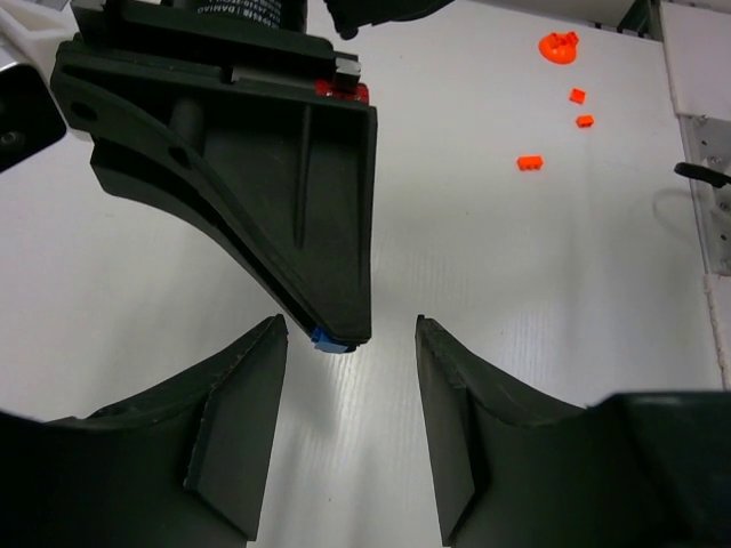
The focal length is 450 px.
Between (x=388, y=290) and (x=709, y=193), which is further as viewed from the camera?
(x=709, y=193)

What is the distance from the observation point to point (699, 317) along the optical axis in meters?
0.405

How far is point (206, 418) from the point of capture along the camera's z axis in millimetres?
79

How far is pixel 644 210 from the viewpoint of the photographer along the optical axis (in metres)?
0.450

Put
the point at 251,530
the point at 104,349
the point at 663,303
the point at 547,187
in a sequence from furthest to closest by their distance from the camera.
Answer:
1. the point at 547,187
2. the point at 663,303
3. the point at 104,349
4. the point at 251,530

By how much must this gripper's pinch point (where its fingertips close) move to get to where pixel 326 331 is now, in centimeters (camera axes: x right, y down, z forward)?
(-0.7, -0.1, -1.0)

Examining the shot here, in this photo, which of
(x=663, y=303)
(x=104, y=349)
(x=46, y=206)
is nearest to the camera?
(x=104, y=349)

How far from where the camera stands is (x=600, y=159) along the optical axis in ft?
1.550

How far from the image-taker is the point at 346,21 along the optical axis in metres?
0.195

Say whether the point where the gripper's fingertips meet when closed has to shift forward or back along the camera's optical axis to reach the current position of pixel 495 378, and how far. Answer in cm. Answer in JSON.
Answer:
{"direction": "back", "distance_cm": 5.7}

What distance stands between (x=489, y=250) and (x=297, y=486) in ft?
0.834

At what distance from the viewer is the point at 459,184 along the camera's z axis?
0.438 m

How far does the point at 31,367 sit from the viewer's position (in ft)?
1.078

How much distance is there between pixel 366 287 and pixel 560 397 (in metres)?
0.283

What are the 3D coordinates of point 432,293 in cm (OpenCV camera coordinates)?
(5.4, 1.7, 38.7)

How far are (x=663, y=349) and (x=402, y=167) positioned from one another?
28.7 centimetres

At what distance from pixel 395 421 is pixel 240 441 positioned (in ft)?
0.842

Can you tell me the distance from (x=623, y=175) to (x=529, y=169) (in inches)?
4.12

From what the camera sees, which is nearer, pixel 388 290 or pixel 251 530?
pixel 251 530

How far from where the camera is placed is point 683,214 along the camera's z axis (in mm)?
453

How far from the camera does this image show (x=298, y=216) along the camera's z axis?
0.144 m

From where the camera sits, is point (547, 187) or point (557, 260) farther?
point (547, 187)

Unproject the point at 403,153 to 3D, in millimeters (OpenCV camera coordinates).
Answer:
(34, -121, 447)

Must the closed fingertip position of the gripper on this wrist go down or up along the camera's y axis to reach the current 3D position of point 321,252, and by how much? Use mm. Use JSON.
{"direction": "up", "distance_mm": 25}

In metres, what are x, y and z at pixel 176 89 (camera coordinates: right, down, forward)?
(-0.060, -0.057, 0.138)

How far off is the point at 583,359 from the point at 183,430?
1.230 ft

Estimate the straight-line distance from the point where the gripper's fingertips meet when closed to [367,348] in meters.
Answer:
0.216
